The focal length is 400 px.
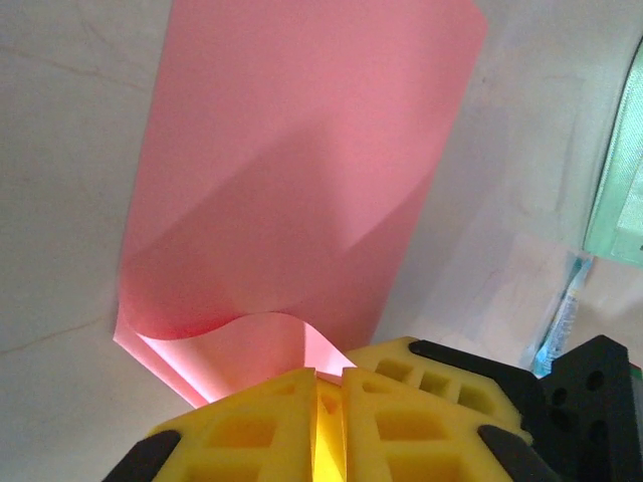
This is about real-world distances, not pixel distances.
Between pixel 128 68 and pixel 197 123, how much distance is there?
0.015m

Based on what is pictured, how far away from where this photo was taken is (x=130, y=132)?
6.8 centimetres

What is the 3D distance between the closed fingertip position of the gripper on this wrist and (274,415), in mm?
26

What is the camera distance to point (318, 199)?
0.355ft

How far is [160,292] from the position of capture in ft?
0.272

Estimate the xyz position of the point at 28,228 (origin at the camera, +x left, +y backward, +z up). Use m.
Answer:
(0.047, -0.062, 0.002)

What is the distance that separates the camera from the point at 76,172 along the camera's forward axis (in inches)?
2.53

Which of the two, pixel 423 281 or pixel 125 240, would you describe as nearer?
pixel 125 240

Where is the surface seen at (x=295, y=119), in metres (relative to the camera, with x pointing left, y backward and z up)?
(0.006, -0.093, 0.028)

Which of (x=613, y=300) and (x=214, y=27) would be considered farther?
(x=613, y=300)

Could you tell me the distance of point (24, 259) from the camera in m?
0.063

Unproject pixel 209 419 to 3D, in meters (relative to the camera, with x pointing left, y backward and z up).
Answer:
(0.019, -0.067, -0.031)

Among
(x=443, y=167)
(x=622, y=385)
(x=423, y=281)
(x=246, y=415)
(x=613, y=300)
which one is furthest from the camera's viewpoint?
(x=613, y=300)

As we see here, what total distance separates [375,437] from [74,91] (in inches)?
2.80

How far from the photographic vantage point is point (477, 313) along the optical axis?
0.247 m

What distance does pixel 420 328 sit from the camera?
189mm

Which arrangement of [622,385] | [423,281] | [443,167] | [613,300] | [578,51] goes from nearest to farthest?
1. [622,385]
2. [443,167]
3. [423,281]
4. [578,51]
5. [613,300]

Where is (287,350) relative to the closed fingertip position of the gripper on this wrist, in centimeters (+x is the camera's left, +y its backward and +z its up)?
(1.2, -2.2, 0.2)

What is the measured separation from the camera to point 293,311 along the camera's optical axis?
0.382 feet

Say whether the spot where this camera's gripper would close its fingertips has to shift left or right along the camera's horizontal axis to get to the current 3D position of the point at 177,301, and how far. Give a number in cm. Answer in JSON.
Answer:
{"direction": "left", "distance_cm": 3.3}

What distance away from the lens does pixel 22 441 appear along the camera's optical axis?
0.073 meters

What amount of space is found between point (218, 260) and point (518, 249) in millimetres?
234

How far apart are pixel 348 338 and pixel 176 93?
10.2 cm

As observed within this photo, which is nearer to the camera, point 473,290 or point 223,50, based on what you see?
point 223,50

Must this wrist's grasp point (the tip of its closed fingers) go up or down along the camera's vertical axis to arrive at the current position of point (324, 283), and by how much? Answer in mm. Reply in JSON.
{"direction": "up", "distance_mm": 22}

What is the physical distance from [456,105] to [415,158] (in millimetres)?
28

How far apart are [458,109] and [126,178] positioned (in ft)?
0.394
